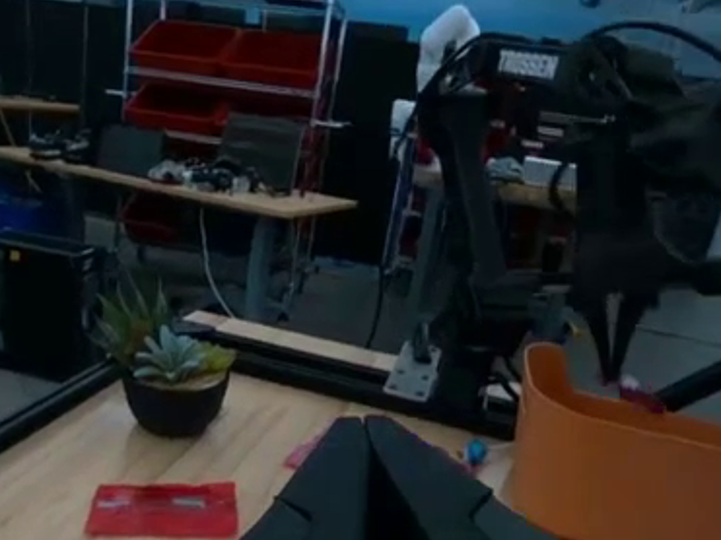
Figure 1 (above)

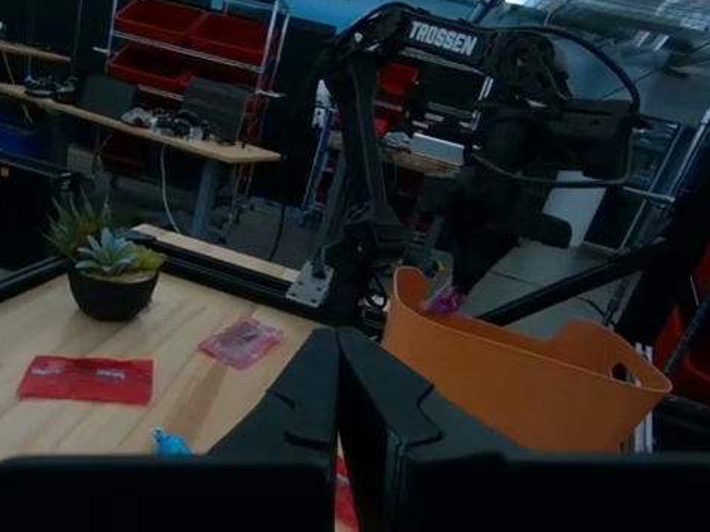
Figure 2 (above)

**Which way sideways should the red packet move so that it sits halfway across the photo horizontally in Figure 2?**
right

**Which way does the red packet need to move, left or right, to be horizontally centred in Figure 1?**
right

